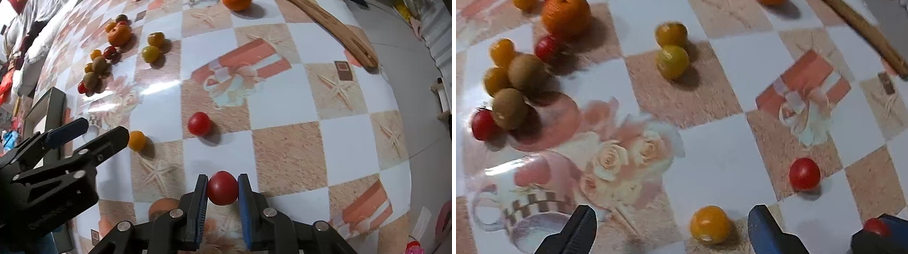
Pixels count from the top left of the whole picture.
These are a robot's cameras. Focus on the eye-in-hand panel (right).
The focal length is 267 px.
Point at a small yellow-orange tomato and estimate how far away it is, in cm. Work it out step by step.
Location: (710, 224)
Endpoints: (689, 232), (731, 220)
Apparent size = √((731 − 689)² + (232 − 220)²) = 44 px
Actual size ≈ 2.4 cm
Distance = focal length × actual size / apparent size = 267 × 2.4 / 44 = 14.6 cm
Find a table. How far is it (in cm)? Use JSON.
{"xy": [713, 120], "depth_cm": 17.1}
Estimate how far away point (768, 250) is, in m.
0.09
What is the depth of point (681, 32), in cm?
17.1
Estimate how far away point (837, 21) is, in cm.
22.5
